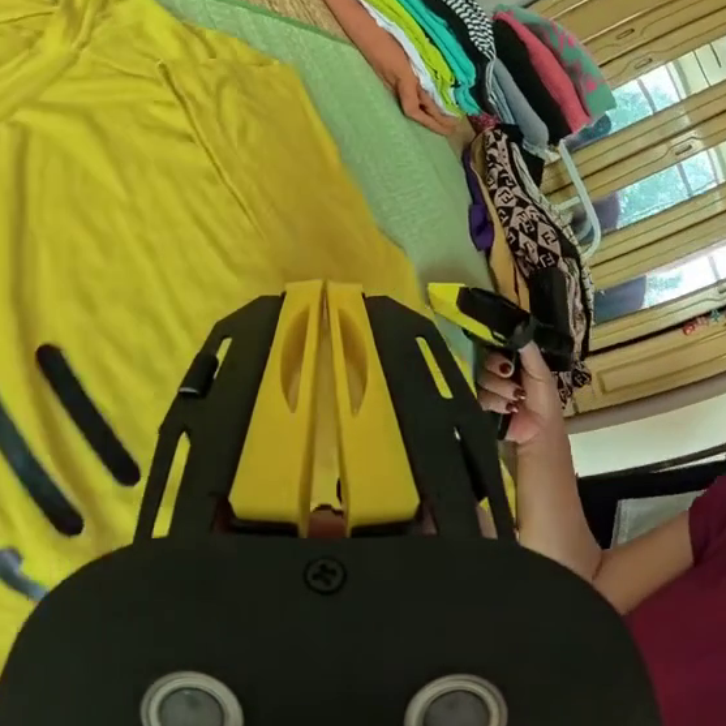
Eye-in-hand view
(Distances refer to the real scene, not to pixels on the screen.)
The vector from point <535, 250> to point <597, 160> has a length of 1170 mm.
The vector from point <172, 144> to point <323, 181> has a length of 155 mm.
The vector from point <411, 59> to point <209, 454> has a length of 640 mm.
Measured from the camera, the farther of point <209, 454> and point <587, 488> is point <587, 488>.
In camera coordinates, point <323, 181> has a depth of 317 mm.
The z-distance from the camera to point <597, 160> is 1274 mm.
